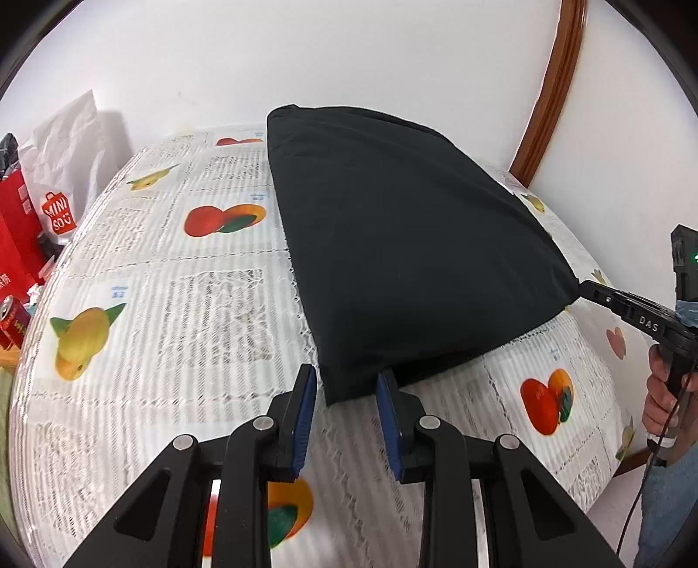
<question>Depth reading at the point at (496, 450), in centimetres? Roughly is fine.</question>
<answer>6 cm</answer>
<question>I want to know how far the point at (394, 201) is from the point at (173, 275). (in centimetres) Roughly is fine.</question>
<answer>18 cm</answer>
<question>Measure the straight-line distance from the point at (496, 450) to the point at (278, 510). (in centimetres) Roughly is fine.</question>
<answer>10 cm</answer>
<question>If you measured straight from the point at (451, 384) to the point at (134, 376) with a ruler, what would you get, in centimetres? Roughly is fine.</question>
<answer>20 cm</answer>
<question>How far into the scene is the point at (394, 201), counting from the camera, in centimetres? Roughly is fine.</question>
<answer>20 cm</answer>
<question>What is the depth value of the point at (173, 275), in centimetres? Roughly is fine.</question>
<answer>17 cm</answer>
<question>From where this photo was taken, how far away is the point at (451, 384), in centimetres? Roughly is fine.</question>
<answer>16 cm</answer>
